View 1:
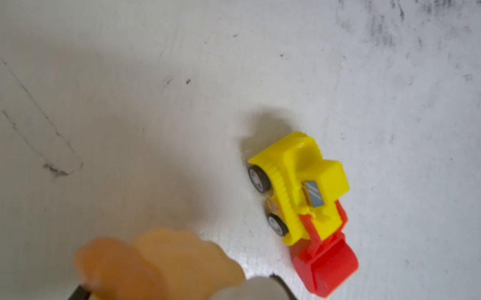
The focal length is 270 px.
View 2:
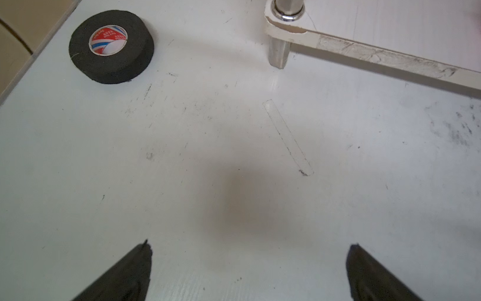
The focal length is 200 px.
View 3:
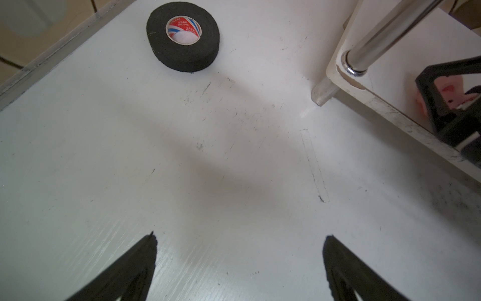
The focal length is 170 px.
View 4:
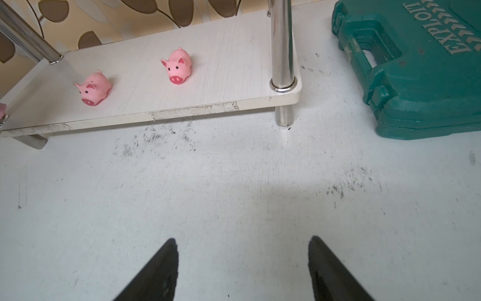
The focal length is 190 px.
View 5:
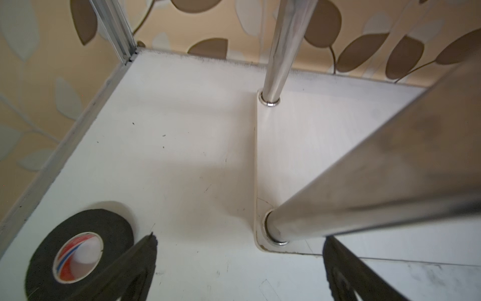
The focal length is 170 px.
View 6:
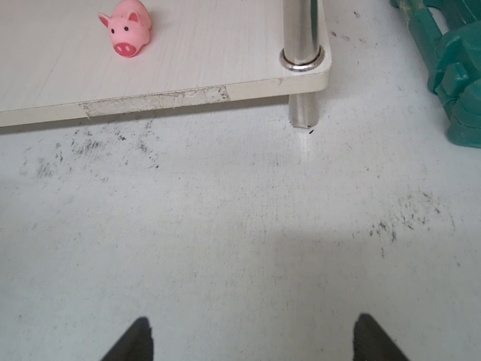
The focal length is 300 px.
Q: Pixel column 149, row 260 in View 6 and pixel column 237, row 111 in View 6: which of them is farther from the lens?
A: Pixel column 237, row 111 in View 6.
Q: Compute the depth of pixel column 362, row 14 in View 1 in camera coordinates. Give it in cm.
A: Approximately 15.5 cm.
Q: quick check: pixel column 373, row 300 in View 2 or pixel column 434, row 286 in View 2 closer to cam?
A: Pixel column 373, row 300 in View 2.
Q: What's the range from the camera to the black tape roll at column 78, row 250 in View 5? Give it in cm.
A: Approximately 18.7 cm.
